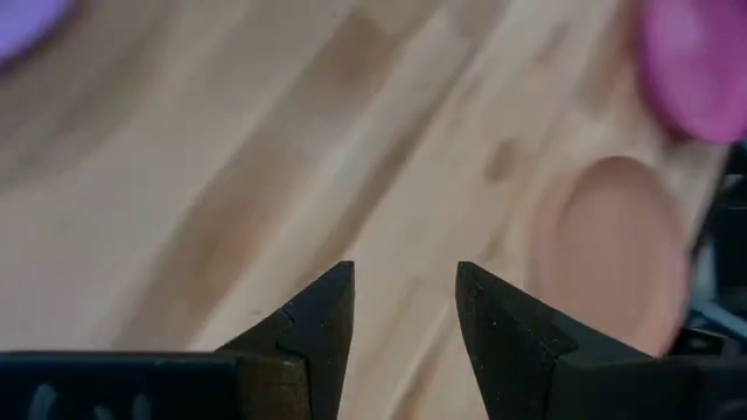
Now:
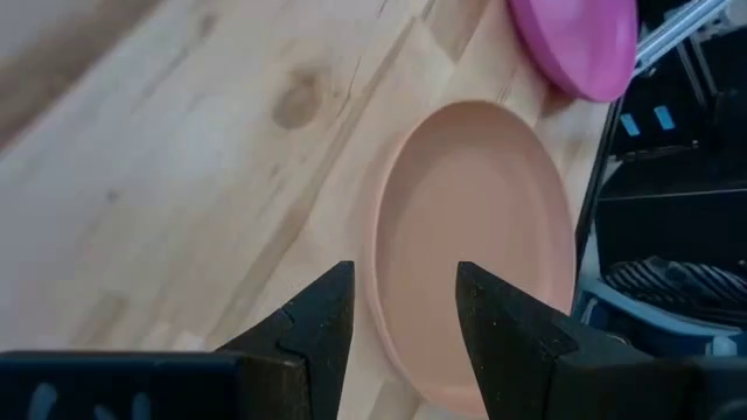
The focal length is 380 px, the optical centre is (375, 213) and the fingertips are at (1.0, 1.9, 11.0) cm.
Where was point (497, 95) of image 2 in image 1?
[628, 146]
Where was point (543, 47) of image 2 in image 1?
[667, 105]
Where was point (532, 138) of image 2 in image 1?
[653, 179]
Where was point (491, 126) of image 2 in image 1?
[626, 175]
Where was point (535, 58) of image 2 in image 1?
[660, 111]
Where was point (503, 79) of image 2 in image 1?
[631, 131]
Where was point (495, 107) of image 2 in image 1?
[628, 160]
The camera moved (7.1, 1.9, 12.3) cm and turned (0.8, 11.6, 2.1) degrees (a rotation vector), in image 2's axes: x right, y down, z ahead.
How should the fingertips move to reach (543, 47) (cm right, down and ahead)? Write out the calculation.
In image 1: (667, 105)
Lens distortion: small
Without the rotation = (667, 105) rotated by (-0.8, -11.6, -2.1) degrees = (556, 115)
Disparity in y = 115 - 47 = 68 px
Pixels from centre = 115 - 213 = -98 px
Depth = (focal length × move down - pixels from centre × move ahead) / disparity = (380 × 1.9 - (-98) × 12.3) / 68 = (722 - (-1205.4)) / 68 = 1927.4 / 68 = 28.3 cm
Right of the camera ≈ 12.7 cm
Down from the camera ≈ -12.6 cm
From the fingertips = (right, down, depth) - fingertips = (12.7, -12.6, 28.3) - (1.0, 1.9, 11.0) = (11.7, -14.5, 17.3) cm
Between the fingers? no
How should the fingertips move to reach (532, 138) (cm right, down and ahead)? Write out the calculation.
In image 1: (653, 179)
Lens distortion: small
Without the rotation = (653, 179) rotated by (-0.8, -11.6, -2.1) degrees = (548, 180)
Disparity in y = 180 - 138 = 42 px
Pixels from centre = 180 - 213 = -33 px
Depth = (focal length × move down - pixels from centre × move ahead) / disparity = (380 × 1.9 - (-33) × 12.3) / 42 = (722 - (-405.9)) / 42 = 1127.9 / 42 = 26.9 cm
Right of the camera = (x - centre x) × depth / focal length = (532 - 375) × 26.9 / 380 = 11.1 cm
Down from the camera = (y - centre y) × depth / focal length = (138 - 213) × 26.9 / 380 = -5.3 cm
From the fingertips = (right, down, depth) - fingertips = (11.1, -5.3, 26.9) - (1.0, 1.9, 11.0) = (10.1, -7.2, 15.9) cm
Between the fingers? no
